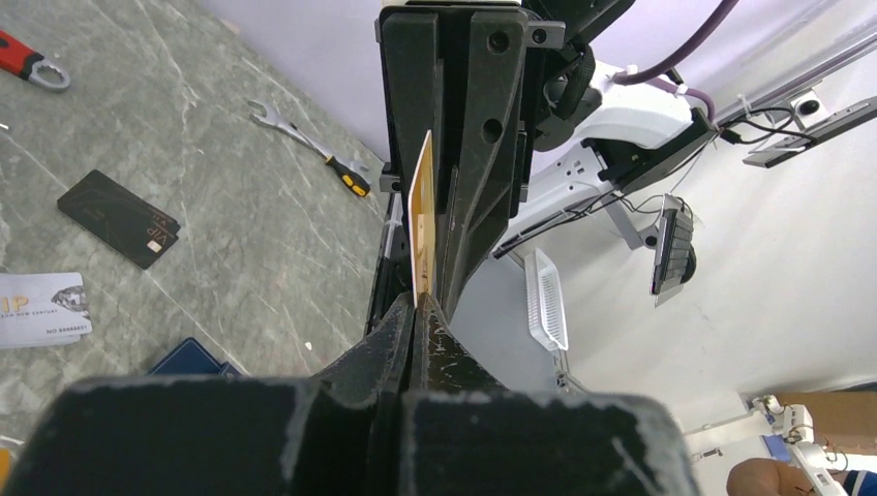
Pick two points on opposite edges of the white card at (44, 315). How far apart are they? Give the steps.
True size: about 5.4 cm
Edges: (43, 273), (46, 341)
Size in pixels = sqrt((46 - 43)^2 + (341 - 273)^2) = 68 px
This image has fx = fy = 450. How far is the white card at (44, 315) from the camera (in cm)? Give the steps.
Distance from the camera = focal length * true size / size in pixels = 450 * 5.4 / 68 = 35.7 cm
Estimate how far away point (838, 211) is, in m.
1.20
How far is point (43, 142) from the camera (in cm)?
40.1
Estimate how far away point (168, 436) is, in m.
0.03
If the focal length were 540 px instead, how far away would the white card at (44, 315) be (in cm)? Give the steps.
Distance from the camera = focal length * true size / size in pixels = 540 * 5.4 / 68 = 42.9 cm
